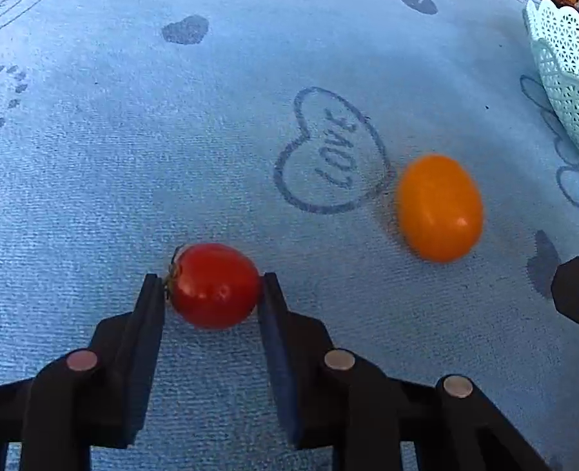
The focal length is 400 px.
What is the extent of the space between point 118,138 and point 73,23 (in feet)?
0.405

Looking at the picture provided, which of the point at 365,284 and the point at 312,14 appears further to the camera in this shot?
the point at 312,14

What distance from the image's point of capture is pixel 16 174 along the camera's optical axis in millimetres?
143

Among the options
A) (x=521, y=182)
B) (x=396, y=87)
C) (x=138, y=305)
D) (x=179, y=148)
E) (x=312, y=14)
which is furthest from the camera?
(x=312, y=14)

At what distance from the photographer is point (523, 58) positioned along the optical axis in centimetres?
28.0

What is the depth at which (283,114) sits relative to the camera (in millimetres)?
193

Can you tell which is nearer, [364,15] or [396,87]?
[396,87]

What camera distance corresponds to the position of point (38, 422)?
0.055 meters

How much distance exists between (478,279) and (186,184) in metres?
0.133

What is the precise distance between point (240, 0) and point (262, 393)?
0.261 metres

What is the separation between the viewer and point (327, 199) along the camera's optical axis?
0.557 ft

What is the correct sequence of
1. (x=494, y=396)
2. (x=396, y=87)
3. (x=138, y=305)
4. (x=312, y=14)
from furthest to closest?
(x=312, y=14) > (x=396, y=87) > (x=494, y=396) > (x=138, y=305)

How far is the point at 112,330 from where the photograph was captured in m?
0.091

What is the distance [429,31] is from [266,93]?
0.171 metres

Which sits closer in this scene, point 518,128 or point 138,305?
point 138,305

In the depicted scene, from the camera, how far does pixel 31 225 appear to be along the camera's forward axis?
0.436ft

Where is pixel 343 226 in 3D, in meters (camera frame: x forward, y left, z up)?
(0.163, -0.022, 0.003)

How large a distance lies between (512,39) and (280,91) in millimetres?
260

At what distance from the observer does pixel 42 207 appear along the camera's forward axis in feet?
0.453

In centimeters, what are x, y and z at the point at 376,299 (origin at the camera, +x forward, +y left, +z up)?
(14.8, -3.4, -2.5)

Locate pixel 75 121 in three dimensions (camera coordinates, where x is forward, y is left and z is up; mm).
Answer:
(165, 102, 54)

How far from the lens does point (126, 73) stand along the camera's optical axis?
190 mm

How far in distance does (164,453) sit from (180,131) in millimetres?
136
